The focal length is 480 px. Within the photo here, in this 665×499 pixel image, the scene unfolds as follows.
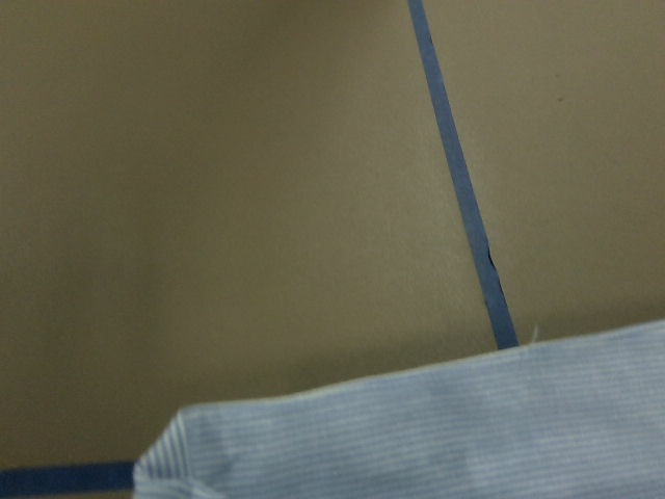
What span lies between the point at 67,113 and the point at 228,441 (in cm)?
20.0

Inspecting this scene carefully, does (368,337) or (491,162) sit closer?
(368,337)

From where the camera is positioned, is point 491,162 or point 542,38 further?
point 542,38

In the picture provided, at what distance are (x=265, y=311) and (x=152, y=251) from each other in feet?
0.204

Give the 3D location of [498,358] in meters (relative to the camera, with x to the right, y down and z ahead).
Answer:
(0.069, 0.046, 0.202)

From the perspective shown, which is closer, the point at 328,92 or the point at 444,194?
the point at 444,194

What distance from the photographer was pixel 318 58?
0.294 metres

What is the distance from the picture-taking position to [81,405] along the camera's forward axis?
0.625 feet

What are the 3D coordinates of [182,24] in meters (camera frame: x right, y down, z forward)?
(-0.096, -0.142, 0.305)

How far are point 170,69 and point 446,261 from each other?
0.639ft

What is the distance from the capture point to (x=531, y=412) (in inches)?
7.59

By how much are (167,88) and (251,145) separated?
2.55 inches

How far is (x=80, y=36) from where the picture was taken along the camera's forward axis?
29.5 centimetres

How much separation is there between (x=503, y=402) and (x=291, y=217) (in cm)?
12.6

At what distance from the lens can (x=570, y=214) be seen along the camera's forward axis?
0.247 m

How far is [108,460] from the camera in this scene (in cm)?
18.2

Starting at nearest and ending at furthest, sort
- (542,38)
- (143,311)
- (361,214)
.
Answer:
(143,311) → (361,214) → (542,38)

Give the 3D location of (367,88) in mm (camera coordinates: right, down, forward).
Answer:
(20, -93, 282)

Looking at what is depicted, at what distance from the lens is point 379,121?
10.67 inches

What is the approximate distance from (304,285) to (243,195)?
59 millimetres

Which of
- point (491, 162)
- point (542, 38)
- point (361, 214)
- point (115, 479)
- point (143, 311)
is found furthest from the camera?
point (542, 38)

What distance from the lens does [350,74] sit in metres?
0.288

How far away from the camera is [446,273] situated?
22.7cm
